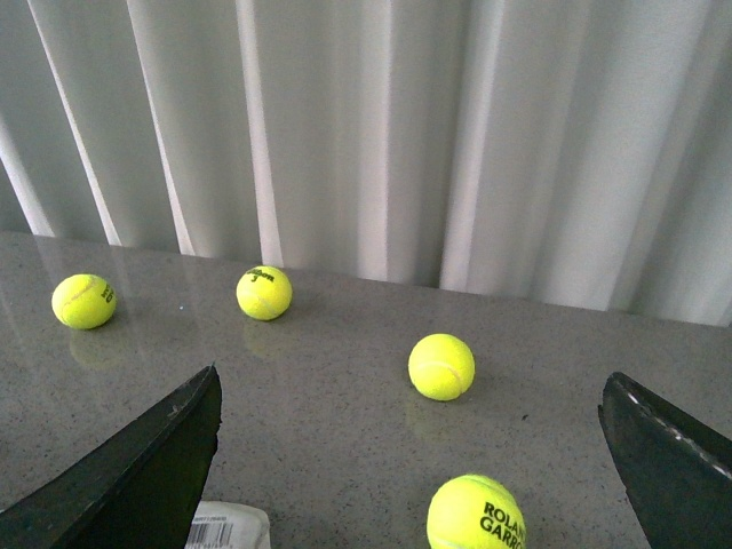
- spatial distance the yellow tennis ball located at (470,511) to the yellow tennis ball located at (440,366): 0.161 meters
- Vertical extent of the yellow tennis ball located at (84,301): 0.067 meters
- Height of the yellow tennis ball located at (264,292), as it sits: 0.067 meters
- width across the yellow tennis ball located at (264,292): 0.069 meters
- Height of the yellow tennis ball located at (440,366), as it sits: 0.065 meters
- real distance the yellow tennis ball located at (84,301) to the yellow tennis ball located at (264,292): 0.211 meters
